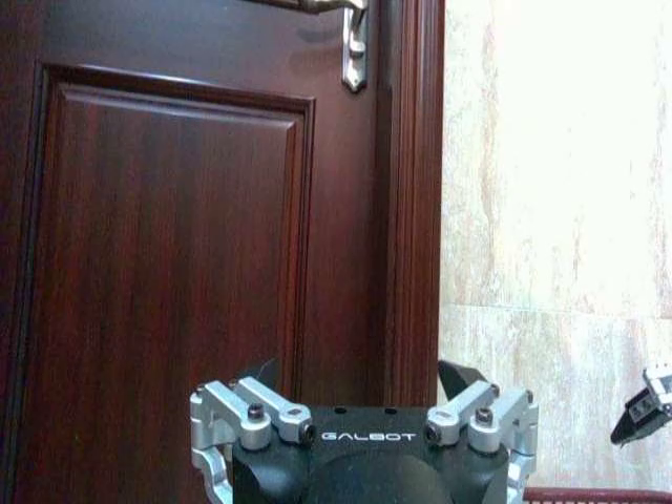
Query: how far is it pixel (366, 60) to pixel (78, 317)
I need it in inches.
Result: 22.8
Query: Camera distance of pixel (33, 311)? I need it in inches.
Result: 20.6
Query: How far away from the viewer does pixel (377, 41) sit? I need it in inches.
Result: 24.4
Query: Camera-to-pixel (78, 317) range? I need it in inches.
Result: 20.9
Query: How far apart are pixel (280, 284) and pixel (309, 172) in real space, point to point? I need it in inches.
Result: 6.1
Query: Pixel (377, 41) from pixel (425, 398), distance? I need it in inches.
Result: 18.4
